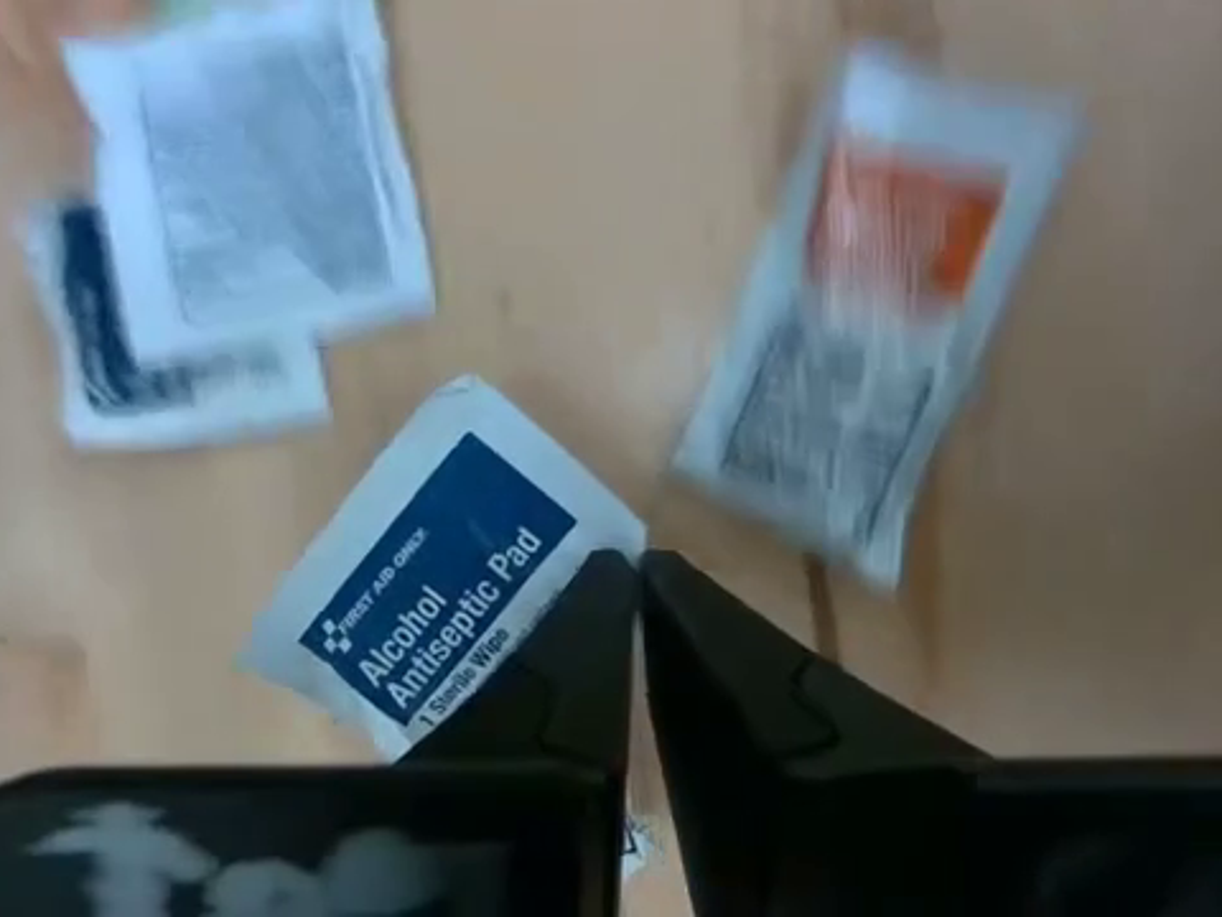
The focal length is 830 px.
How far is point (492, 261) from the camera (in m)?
0.124
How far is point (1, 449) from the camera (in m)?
0.163
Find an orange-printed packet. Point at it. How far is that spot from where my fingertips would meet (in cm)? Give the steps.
Where the fingertips would meet: at (653, 601), depth ≈ 10.9 cm
Orange-printed packet: at (920, 189), depth ≈ 10.5 cm
Ahead = object depth - fingertip depth = 10.5 - 10.9 = -0.4 cm
Right of the fingertips ≈ 3.4 cm
Down from the fingertips ≈ -5.3 cm
Distance = √(ahead² + right² + down²) = √((-0.4)² + 3.4² + (-5.3)²) = 6.3 cm
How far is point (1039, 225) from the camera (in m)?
0.102
